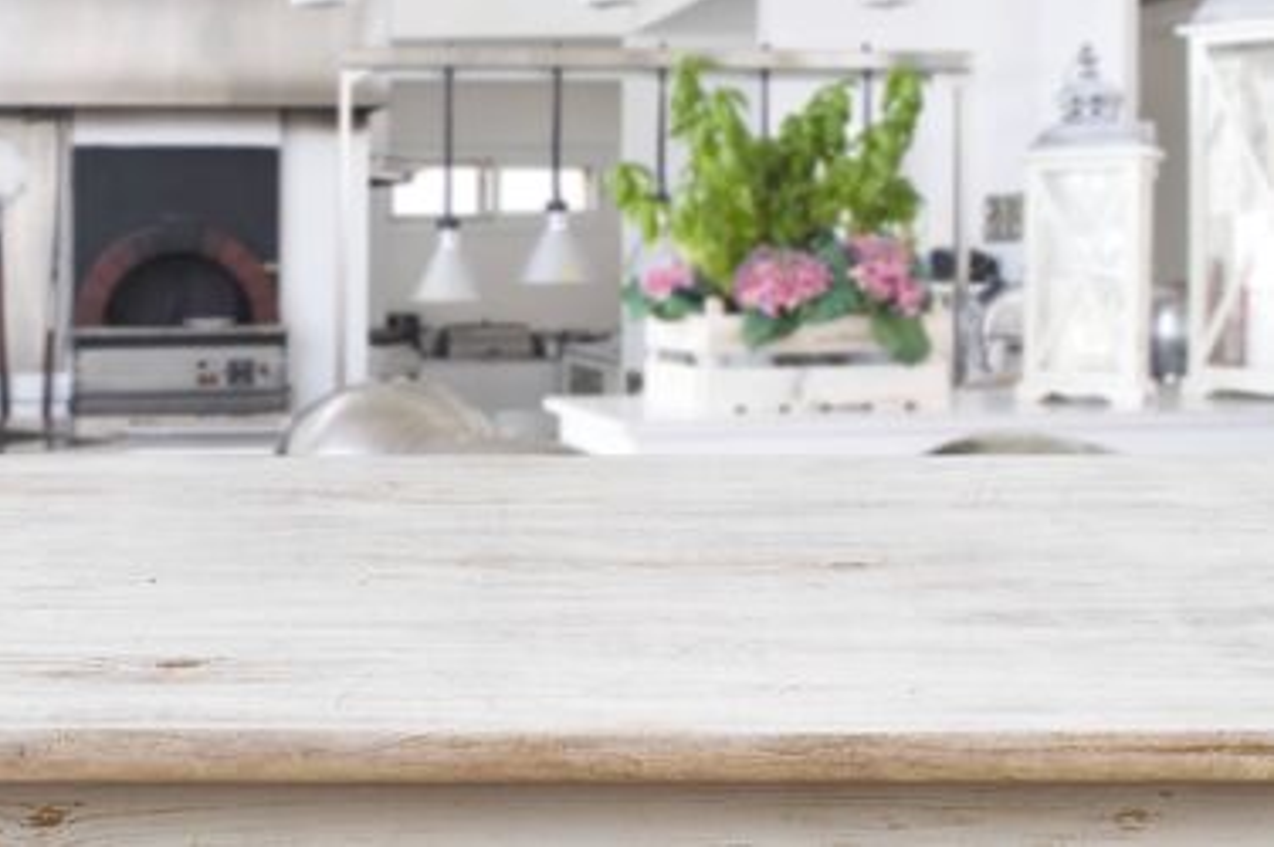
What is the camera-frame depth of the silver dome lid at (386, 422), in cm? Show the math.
Edge pixels: (282, 436), (495, 433)
Physical size across the line of sight ~ 23.5 cm
Size in pixels = sqrt((495 - 282)**2 + (436 - 433)**2) = 213 px
Focal length ~ 1910 px
Depth = focal length * physical size / size in pixels = 1910 * 23.5 / 213 = 210.7 cm
